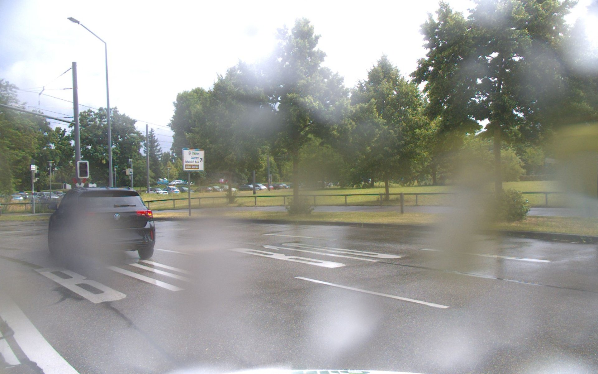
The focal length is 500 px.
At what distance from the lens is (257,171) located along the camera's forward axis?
1541 inches

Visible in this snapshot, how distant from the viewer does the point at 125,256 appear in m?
9.87

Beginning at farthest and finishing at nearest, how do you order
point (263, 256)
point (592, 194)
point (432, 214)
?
point (592, 194) > point (432, 214) > point (263, 256)

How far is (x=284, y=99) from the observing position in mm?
23956

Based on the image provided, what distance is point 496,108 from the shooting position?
16023 millimetres

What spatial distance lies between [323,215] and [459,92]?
350 inches

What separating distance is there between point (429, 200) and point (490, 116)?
499 inches

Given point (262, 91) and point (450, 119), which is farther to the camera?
point (262, 91)

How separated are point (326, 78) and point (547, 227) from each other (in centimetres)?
1304

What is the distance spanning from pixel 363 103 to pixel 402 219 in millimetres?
11600

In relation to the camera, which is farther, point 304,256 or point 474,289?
point 304,256

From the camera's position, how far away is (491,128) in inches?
747

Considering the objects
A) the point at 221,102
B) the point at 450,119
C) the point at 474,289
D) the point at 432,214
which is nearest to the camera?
the point at 474,289

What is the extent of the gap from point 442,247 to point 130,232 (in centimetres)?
705

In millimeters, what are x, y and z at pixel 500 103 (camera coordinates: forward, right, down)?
(16091, 6272, -2472)

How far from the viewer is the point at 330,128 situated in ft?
76.3

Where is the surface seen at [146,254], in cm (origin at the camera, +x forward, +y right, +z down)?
(1018, -319, 137)

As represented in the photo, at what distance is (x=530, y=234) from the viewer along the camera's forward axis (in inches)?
565

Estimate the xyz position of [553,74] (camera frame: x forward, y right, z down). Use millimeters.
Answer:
(17286, 8588, -3566)

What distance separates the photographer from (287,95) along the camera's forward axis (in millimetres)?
22629

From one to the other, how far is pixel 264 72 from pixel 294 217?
665 cm

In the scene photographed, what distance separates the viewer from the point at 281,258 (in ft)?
35.7

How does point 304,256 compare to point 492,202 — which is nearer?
point 304,256
